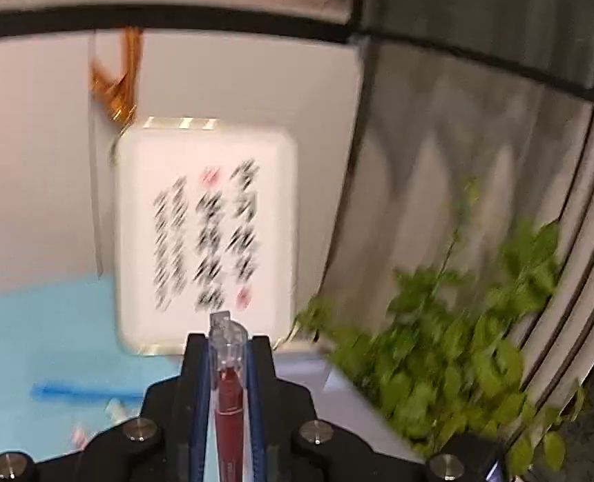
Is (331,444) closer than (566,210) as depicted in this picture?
Yes

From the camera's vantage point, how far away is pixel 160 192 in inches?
16.32

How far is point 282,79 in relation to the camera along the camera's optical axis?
2.457ft

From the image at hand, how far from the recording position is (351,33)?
2.633 ft

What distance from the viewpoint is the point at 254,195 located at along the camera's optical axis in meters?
0.447

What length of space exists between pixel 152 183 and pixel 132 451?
37.6 cm

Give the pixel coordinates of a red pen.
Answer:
(230, 412)

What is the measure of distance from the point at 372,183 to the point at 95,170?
2.038 ft

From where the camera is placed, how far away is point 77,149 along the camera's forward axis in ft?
1.960

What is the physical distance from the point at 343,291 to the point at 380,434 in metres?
0.778

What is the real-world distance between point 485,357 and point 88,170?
727 mm

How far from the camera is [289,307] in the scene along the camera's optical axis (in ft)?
1.546

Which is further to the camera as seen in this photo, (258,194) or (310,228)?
(310,228)

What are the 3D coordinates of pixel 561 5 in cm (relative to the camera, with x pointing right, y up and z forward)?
(41.8, 34.8, 47.7)

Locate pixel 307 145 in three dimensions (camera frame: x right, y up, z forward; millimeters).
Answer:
(23, 195, 857)

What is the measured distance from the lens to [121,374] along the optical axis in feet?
1.276

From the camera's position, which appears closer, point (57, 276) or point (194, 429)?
point (194, 429)

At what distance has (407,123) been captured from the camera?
0.869m
